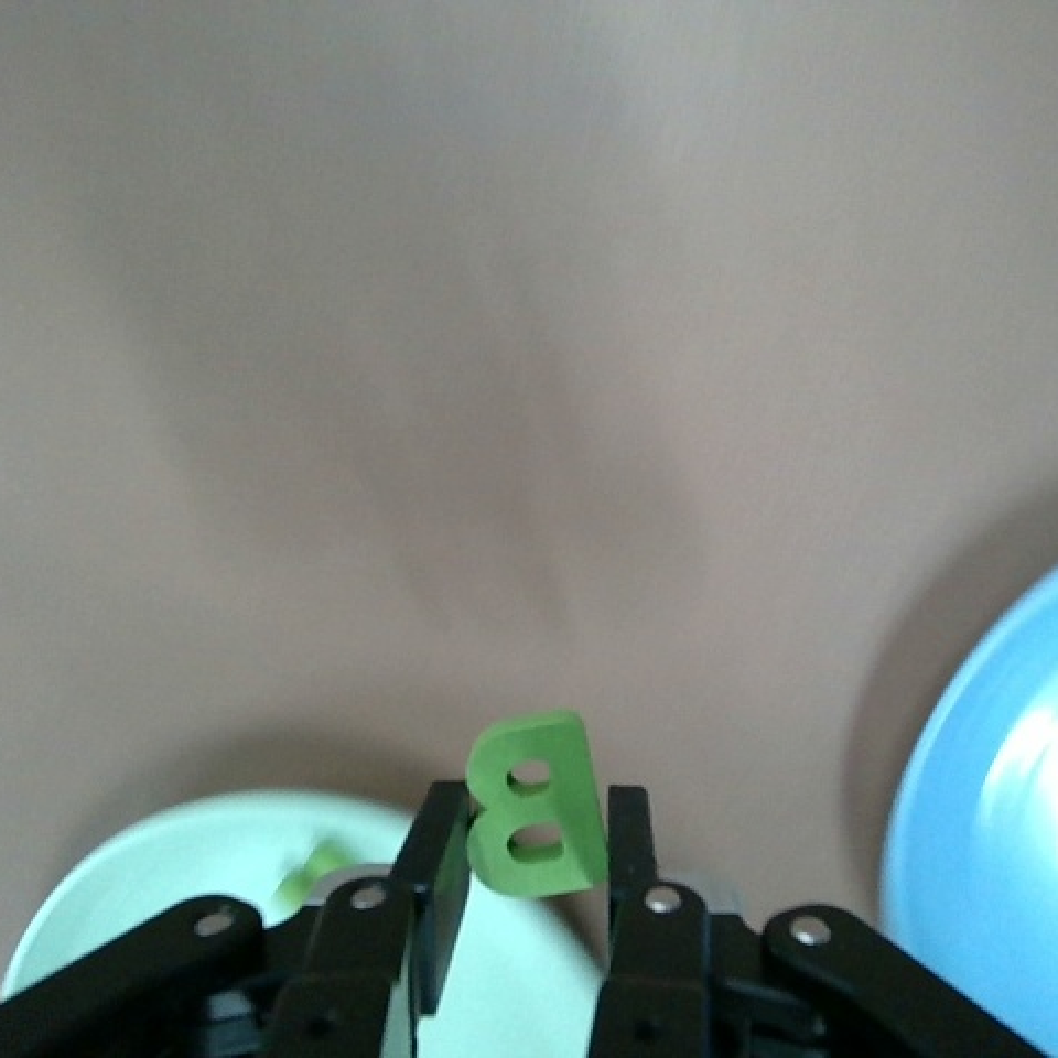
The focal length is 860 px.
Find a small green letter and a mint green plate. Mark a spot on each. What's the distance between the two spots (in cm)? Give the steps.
Small green letter: at (536, 827), depth ~ 15.4 cm
Mint green plate: at (523, 986), depth ~ 24.4 cm
Difference in the image plane ~ 7.7 cm
Depth difference = 24.4 - 15.4 = 9.0 cm
Total distance = sqrt(difference in the image plane**2 + depth difference**2) = sqrt(7.7**2 + 9.0**2) = 11.8 cm
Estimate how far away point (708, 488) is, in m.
0.233
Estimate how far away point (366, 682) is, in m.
0.252
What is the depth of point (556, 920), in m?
0.248
